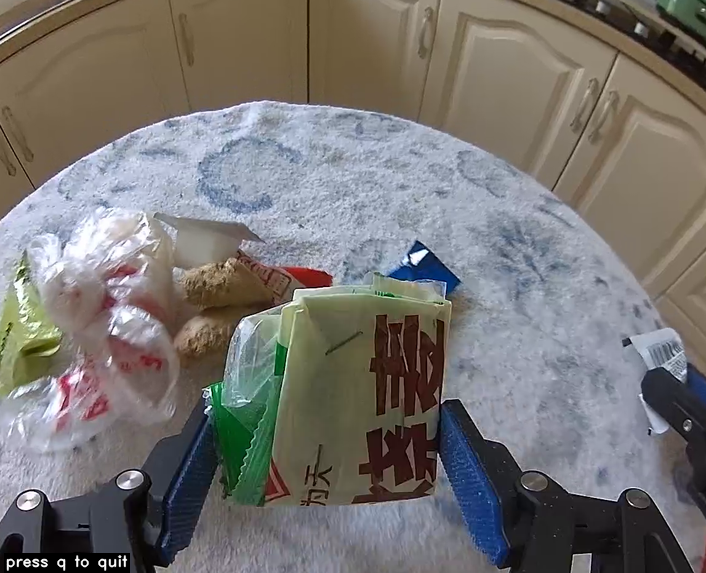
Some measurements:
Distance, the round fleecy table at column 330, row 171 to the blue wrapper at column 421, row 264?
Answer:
around 3.6 in
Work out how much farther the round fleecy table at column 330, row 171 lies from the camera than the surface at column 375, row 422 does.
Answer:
around 5.1 in
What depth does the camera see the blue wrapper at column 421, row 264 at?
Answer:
around 7.0 in
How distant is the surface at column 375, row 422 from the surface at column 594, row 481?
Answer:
around 4.7 in
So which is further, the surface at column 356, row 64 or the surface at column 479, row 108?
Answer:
the surface at column 356, row 64
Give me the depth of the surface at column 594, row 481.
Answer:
around 5.2 in
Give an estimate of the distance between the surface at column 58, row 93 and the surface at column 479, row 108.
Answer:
around 34.8 in
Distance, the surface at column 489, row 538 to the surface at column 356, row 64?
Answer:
around 42.0 in
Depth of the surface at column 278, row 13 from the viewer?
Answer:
around 31.2 in
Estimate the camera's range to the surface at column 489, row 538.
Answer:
around 2.5 in
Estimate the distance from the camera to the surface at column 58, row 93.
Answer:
around 19.5 in
